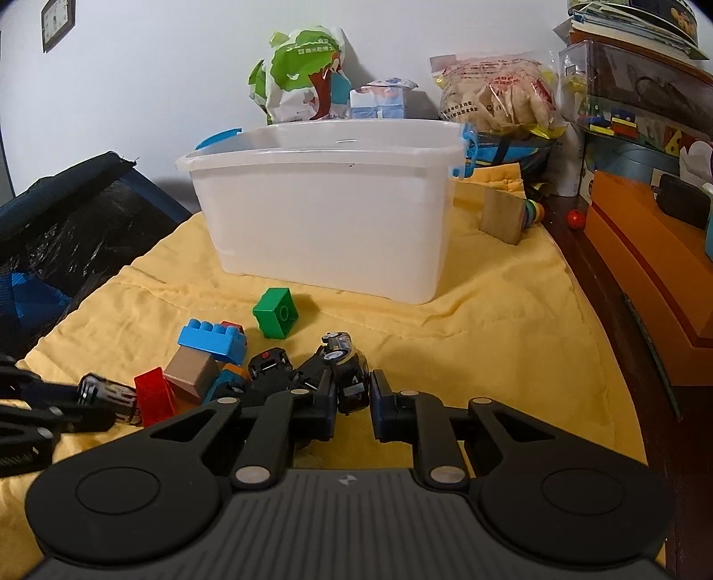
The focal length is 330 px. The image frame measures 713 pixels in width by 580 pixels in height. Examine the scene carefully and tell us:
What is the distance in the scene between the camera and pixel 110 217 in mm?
814

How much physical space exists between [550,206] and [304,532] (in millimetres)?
624

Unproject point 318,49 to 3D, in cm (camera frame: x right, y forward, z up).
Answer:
(-7.0, 53.9, 51.3)

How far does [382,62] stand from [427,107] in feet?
0.49

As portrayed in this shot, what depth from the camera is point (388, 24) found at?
552mm

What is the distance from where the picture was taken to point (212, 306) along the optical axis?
30.5cm

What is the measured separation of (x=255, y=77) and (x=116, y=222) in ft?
2.03

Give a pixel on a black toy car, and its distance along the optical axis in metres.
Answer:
[346,364], 0.133 metres

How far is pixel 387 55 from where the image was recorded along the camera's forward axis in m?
0.60

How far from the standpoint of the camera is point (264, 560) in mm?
35

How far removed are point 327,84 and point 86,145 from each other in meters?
1.15

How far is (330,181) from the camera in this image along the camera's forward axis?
0.24 m

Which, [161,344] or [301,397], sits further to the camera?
[161,344]

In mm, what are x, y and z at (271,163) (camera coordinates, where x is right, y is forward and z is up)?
(-63, 237, 106)

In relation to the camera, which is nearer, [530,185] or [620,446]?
[620,446]

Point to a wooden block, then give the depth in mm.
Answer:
(504, 217), 375 mm

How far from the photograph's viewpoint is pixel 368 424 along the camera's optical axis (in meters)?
0.19

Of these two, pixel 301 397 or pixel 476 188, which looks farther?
pixel 476 188

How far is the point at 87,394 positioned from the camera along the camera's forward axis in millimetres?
149
